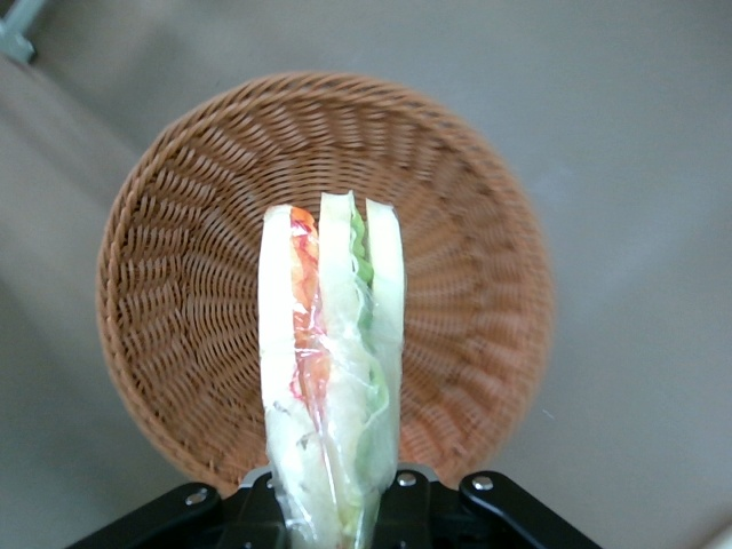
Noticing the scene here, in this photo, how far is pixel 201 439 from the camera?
0.313 meters

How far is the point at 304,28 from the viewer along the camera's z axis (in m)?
0.314

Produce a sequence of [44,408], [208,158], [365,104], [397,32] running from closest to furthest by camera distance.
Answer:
[365,104]
[208,158]
[397,32]
[44,408]

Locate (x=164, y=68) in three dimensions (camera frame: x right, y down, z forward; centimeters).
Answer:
(-14.9, -15.5, 32.0)

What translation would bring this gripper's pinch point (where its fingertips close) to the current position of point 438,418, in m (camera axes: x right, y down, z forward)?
(0.063, 0.047, 0.160)

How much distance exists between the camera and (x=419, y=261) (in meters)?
0.321

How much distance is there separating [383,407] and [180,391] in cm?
26.2

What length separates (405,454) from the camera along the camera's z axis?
0.318 m

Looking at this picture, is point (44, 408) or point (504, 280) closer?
point (504, 280)

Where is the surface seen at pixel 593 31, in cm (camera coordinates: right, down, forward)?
(15.7, -17.6, 31.0)

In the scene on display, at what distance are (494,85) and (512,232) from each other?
0.386 ft

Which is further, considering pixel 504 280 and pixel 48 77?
pixel 48 77

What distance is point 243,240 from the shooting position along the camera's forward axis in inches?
12.61

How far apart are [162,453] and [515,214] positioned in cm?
27.8

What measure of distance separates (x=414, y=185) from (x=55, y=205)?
0.894 ft

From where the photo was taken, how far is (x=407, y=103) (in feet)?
0.865

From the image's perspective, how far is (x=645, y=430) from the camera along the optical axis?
0.349 metres

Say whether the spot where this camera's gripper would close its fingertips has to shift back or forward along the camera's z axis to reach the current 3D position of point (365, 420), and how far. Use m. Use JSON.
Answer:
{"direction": "back", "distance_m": 0.060}

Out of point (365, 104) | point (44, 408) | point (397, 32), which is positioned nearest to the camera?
point (365, 104)

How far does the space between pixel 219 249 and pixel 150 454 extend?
0.606 ft

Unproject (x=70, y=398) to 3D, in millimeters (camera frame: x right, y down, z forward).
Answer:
(-243, 95, 358)

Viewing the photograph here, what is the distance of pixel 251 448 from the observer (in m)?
0.327

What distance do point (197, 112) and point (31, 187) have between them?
0.551 feet

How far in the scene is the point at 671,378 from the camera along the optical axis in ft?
1.124

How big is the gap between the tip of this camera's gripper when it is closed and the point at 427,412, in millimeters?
183

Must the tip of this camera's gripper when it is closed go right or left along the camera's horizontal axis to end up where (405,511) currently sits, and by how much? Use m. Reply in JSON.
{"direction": "right", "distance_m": 0.020}

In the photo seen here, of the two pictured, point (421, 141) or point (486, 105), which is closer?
point (421, 141)
